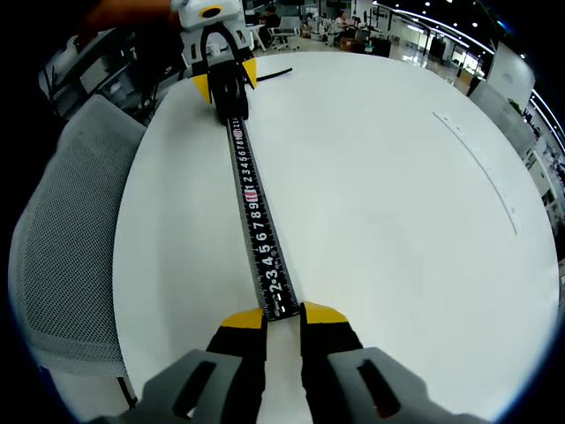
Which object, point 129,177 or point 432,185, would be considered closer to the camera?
point 432,185

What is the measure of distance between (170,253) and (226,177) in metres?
0.097

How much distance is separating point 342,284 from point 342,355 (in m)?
0.080

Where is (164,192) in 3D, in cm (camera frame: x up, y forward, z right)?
(3.1, 18.7, -14.5)

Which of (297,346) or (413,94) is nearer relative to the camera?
(297,346)

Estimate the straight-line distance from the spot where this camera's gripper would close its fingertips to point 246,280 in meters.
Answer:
0.040

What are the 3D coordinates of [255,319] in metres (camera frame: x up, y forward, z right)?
(-0.054, 0.089, -0.016)

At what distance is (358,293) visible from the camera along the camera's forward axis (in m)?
0.128

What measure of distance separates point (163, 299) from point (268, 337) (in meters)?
0.101

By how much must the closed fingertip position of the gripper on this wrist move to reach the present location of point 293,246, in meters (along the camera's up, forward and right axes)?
(0.039, 0.024, 0.002)

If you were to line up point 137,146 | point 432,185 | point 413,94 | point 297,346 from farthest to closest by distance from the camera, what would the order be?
point 413,94, point 137,146, point 432,185, point 297,346

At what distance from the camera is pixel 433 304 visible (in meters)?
0.114

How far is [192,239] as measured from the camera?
15.7 centimetres

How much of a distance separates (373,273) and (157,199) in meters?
0.239

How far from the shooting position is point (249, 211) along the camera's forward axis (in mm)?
154

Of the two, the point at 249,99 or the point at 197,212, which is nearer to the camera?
the point at 197,212

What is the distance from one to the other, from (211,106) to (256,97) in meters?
0.084

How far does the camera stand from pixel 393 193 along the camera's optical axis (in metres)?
0.168

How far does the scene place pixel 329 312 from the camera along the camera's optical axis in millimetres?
94

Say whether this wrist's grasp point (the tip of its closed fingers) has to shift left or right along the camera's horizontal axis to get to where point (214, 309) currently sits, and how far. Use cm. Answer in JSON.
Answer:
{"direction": "left", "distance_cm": 6.1}

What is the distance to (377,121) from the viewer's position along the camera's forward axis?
0.227m

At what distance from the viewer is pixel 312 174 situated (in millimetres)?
183

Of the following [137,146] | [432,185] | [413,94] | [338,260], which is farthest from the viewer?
[413,94]

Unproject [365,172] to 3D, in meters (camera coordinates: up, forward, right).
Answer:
(0.048, 0.181, 0.085)

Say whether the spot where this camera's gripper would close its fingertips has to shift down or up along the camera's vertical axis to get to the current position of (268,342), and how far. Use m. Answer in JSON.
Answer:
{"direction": "down", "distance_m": 0.030}

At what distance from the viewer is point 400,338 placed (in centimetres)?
10.6

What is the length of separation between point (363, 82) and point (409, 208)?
0.326 m
